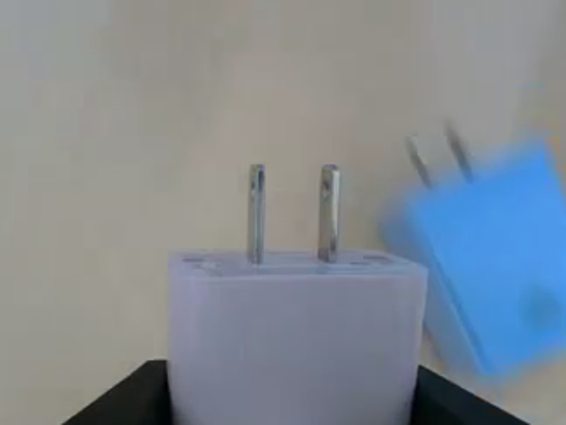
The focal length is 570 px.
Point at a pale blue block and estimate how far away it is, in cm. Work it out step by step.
Position in the image: (521, 301)
Edge pixels: (457, 174), (541, 359)
Size in pixels = sqrt((541 - 457)**2 + (359 - 174)**2) = 203 px
Physical size ~ 5.5 cm
Depth = focal length * physical size / size in pixels = 570 * 5.5 / 203 = 15.4 cm
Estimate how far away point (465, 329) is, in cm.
15.5
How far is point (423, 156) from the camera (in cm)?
18.5
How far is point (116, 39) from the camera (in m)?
0.19
